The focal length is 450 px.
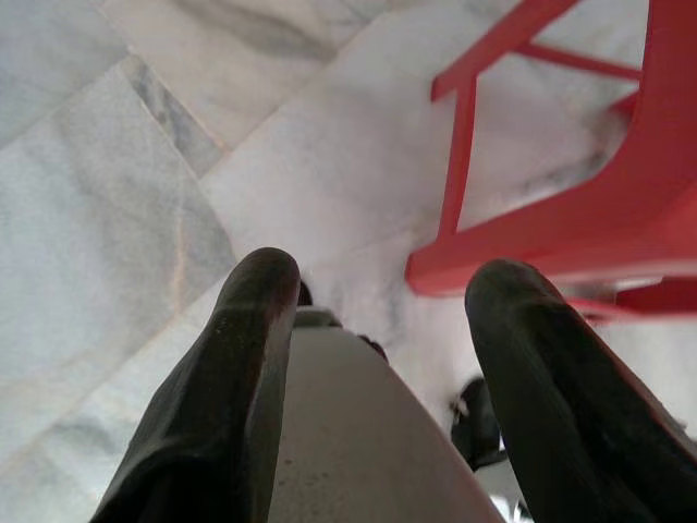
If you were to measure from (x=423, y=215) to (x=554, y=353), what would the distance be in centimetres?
61.4

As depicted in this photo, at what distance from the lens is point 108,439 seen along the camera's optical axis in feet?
2.008

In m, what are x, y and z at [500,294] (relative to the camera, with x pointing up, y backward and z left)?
(-0.007, -0.088, -0.030)

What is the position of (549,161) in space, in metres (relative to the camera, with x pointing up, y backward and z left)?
(0.154, -0.699, -0.315)

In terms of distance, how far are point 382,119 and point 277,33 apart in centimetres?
20.3

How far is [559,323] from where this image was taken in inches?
2.83

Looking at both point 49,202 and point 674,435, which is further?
point 49,202

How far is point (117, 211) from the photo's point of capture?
2.068 feet

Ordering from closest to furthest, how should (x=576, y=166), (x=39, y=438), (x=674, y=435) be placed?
(x=674, y=435), (x=39, y=438), (x=576, y=166)

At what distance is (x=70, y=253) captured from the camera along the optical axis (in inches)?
24.49

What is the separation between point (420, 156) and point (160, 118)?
386mm

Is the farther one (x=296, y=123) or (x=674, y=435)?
(x=296, y=123)

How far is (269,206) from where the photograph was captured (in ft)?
2.130

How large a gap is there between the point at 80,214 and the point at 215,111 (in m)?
0.240

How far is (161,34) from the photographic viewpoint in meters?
0.646

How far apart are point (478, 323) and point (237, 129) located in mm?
621

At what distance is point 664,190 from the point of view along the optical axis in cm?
25.6

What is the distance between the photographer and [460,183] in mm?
543

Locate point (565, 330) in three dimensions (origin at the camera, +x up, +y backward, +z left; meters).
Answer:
(-0.011, -0.070, -0.034)

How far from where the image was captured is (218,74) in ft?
2.139

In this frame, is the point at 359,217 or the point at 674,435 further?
the point at 359,217

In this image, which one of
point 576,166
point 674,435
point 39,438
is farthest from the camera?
point 576,166

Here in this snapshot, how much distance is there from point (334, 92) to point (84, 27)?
368 millimetres
